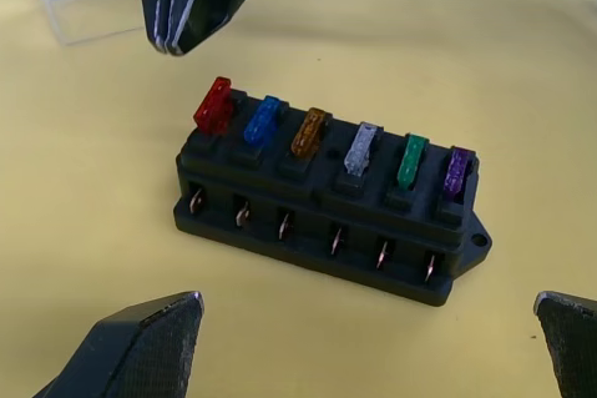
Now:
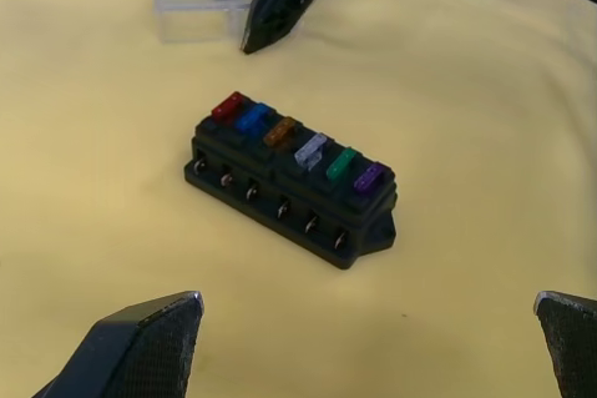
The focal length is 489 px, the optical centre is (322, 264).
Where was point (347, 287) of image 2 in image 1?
[445, 326]
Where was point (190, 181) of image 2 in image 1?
[185, 229]
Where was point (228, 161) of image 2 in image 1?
[242, 190]
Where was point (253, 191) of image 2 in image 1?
[287, 225]
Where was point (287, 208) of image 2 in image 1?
[343, 240]
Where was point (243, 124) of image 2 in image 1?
[253, 131]
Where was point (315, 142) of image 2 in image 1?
[364, 137]
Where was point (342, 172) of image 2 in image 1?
[415, 172]
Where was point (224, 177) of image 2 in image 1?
[240, 214]
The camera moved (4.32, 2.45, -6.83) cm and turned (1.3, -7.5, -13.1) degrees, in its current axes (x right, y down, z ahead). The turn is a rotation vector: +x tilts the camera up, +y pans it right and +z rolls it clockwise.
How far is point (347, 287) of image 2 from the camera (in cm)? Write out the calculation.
Same point in image 1: (445, 326)
Lens distortion: small
Corrected for the turn = (445, 326) rotated by (-1.3, 7.5, 13.1) degrees = (496, 375)
Disparity in x = 496 - 347 = 149 px
Pixels from centre = 496 - 322 = 174 px
Depth = (focal length × move right - pixels from centre × move ahead) / disparity = (489 × 4.32 - 174 × (-6.83)) / 149 = (2112.48 - (-1188.42)) / 149 = 3300.9 / 149 = 22.2 cm
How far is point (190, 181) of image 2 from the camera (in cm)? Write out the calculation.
Same point in image 1: (185, 229)
Lens distortion: small
Corrected for the turn = (185, 229) rotated by (-1.3, 7.5, 13.1) degrees = (261, 219)
Disparity in x = 261 - 190 = 71 px
Pixels from centre = 261 - 322 = -61 px
Depth = (focal length × move right - pixels from centre × move ahead) / disparity = (489 × 4.32 - (-61) × (-6.83)) / 71 = (2112.48 - 416.63) / 71 = 1695.85 / 71 = 23.9 cm
